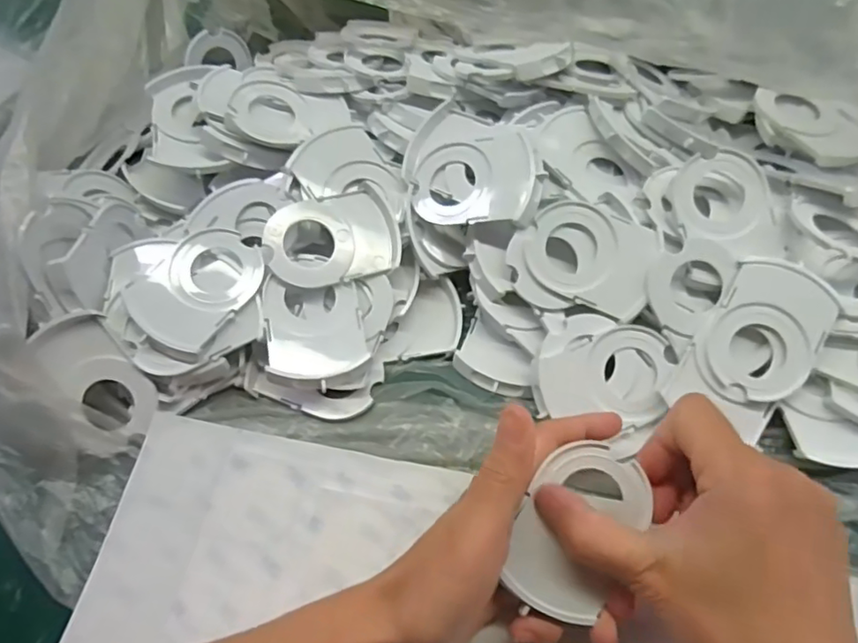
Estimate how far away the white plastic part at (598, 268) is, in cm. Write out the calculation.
Endpoints: (526, 229), (644, 279)
Physical size: about 7.3 cm
Size in pixels = sqrt((644 - 526)^2 + (279 - 229)^2) = 128 px
Focal length: about 580 px
Depth = focal length * physical size / size in pixels = 580 * 7.3 / 128 = 33.1 cm
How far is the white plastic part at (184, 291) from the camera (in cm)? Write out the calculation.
Endpoints: (143, 331), (240, 235)
Physical size: about 8.0 cm
Size in pixels = sqrt((240 - 143)^2 + (331 - 235)^2) = 136 px
Depth = focal length * physical size / size in pixels = 580 * 8.0 / 136 = 34.1 cm
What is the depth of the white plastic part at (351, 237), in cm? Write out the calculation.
Endpoints: (265, 257), (399, 229)
Physical size: about 8.2 cm
Size in pixels = sqrt((399 - 265)^2 + (257 - 229)^2) = 137 px
Depth = focal length * physical size / size in pixels = 580 * 8.2 / 137 = 34.7 cm
